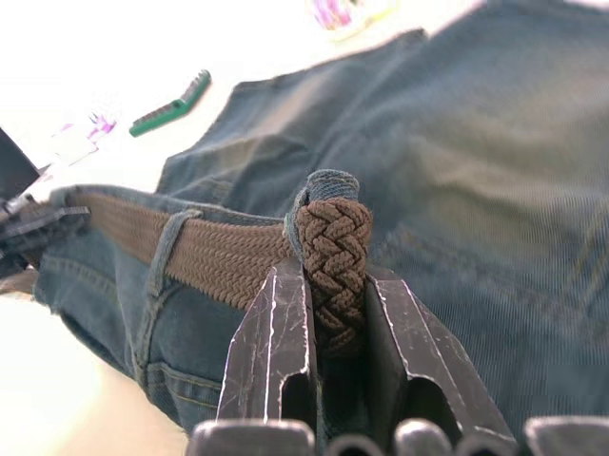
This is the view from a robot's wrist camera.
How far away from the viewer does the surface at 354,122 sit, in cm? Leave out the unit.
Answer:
29
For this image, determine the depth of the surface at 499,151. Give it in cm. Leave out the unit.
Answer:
21
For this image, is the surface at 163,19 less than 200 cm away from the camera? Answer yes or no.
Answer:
yes
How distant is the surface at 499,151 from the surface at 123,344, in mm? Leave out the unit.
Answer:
237
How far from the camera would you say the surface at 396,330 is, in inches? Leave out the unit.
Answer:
3
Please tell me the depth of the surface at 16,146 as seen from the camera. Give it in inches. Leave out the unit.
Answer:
36
